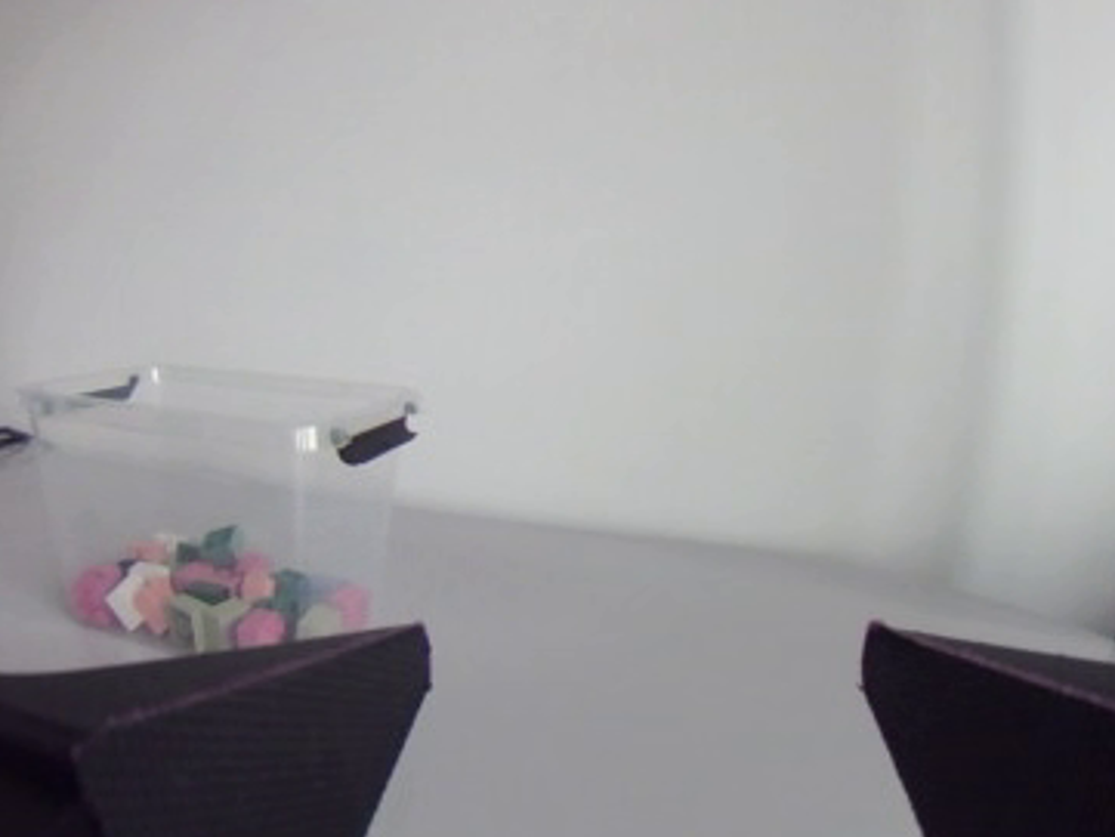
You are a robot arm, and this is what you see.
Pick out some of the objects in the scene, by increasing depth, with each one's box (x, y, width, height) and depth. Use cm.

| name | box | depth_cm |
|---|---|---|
| clear plastic storage box | [22, 364, 395, 288] | 35.4 |
| colorful small block | [232, 608, 55, 41] | 38.1 |
| colorful small block | [133, 571, 40, 65] | 38.6 |
| colorful small block | [68, 565, 56, 65] | 38.6 |
| colorful small block | [167, 593, 40, 53] | 38.8 |

